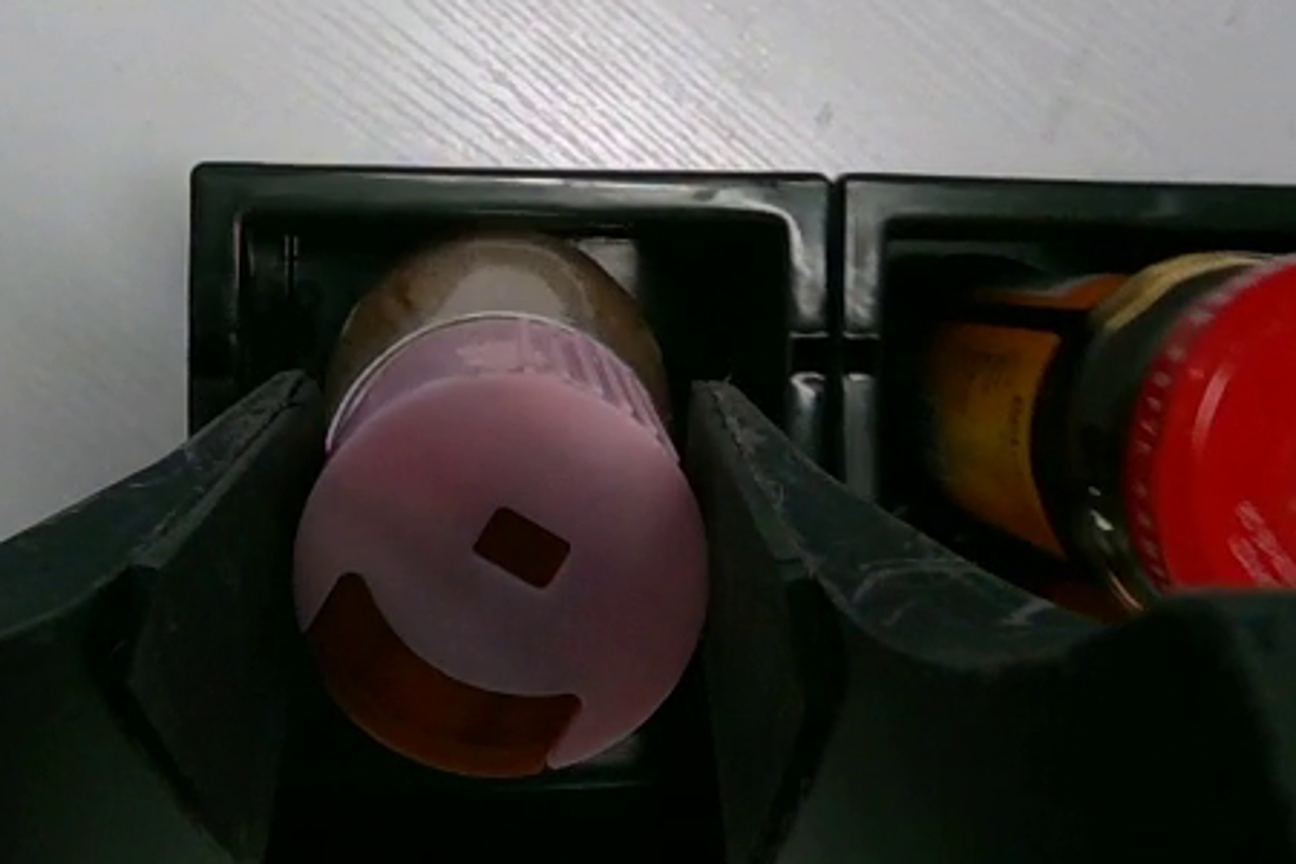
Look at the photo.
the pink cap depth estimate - 12.2 cm
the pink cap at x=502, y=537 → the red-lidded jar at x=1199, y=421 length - 10.8 cm
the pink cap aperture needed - 4.4 cm
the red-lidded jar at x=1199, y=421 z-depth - 16.4 cm
